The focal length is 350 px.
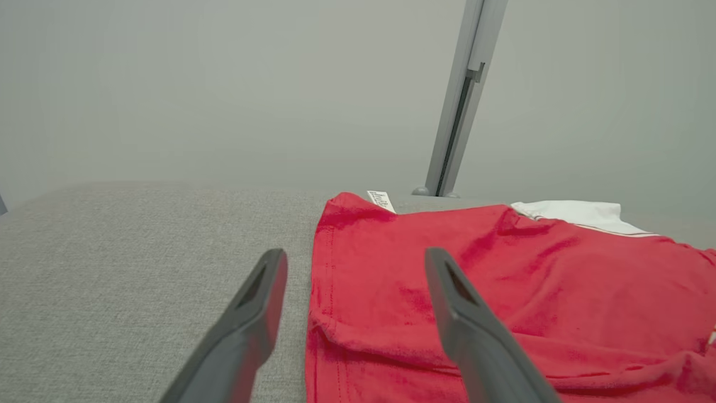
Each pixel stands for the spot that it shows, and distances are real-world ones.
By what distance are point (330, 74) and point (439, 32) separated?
0.209 meters

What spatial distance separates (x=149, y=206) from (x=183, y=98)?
0.400 m

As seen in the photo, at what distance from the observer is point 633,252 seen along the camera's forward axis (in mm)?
330

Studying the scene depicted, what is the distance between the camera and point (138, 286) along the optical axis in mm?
250

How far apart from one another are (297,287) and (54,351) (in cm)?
15.1

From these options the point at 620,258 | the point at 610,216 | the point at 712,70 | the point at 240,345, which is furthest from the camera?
the point at 712,70

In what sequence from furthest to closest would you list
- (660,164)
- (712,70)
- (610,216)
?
(660,164)
(712,70)
(610,216)

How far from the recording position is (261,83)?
680 mm

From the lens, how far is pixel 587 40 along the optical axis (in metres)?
0.633

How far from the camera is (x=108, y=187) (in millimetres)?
416

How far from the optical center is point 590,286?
27.1cm

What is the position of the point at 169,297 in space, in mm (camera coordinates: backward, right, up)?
(-242, -134, -68)

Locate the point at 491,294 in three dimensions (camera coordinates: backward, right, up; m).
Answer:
(-0.260, 0.103, -0.071)

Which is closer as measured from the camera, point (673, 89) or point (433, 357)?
point (433, 357)

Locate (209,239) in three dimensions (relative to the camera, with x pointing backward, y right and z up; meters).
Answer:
(-0.312, -0.133, -0.035)

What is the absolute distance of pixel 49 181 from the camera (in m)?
0.762

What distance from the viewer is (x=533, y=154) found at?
73.4 cm

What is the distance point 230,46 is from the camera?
2.133 ft

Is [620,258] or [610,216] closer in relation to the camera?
[620,258]

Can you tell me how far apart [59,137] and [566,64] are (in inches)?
39.66

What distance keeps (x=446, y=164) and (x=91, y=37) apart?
71.1cm

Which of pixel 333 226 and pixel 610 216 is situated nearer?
pixel 333 226

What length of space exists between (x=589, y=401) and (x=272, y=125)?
2.198 ft
